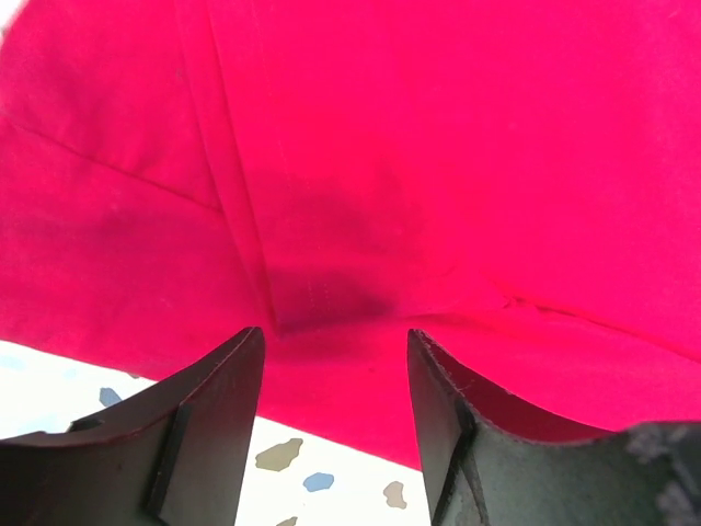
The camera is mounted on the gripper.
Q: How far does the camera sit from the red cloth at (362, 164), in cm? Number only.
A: 16.7
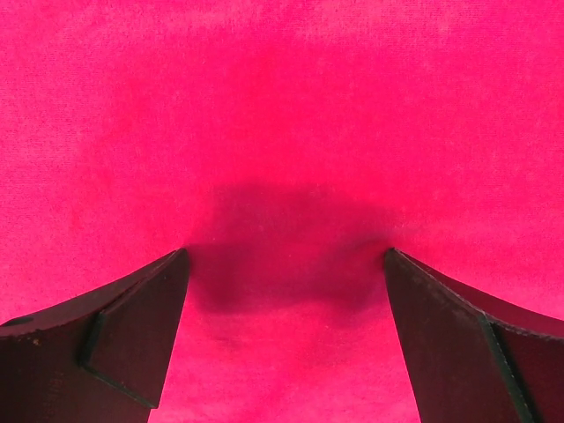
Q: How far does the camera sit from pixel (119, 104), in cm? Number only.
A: 13.0
